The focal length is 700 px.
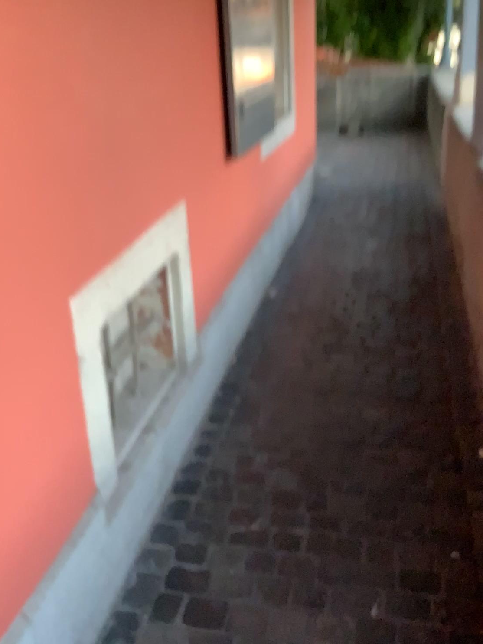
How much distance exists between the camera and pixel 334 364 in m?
2.80

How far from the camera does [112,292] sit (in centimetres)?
173

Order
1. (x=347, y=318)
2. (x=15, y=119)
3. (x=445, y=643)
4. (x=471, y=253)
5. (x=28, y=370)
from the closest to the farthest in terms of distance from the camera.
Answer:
(x=15, y=119) → (x=28, y=370) → (x=445, y=643) → (x=471, y=253) → (x=347, y=318)

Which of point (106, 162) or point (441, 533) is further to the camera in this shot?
point (441, 533)

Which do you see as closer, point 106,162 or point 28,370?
point 28,370

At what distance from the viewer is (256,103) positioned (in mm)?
3089

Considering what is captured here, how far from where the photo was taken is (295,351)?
9.61ft

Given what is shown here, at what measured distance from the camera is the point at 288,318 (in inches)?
128

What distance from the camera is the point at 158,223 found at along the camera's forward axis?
80.5 inches

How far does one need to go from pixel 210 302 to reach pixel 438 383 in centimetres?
93

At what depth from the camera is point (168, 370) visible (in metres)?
2.38

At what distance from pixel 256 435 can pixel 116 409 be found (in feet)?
1.91

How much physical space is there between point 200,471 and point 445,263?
2.11 meters

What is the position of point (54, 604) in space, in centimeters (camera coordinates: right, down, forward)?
(-38, 58, 146)

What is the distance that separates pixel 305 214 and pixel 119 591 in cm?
345

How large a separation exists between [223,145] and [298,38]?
223 centimetres

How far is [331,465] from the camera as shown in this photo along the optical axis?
2.19m

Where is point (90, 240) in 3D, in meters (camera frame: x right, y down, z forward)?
(-0.35, -0.19, 1.62)

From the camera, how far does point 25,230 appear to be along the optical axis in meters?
1.31

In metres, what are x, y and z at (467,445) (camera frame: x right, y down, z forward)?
(0.72, 0.39, 2.25)

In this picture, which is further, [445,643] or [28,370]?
[445,643]

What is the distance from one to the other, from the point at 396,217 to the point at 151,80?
2889 millimetres

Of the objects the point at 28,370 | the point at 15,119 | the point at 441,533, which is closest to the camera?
the point at 15,119
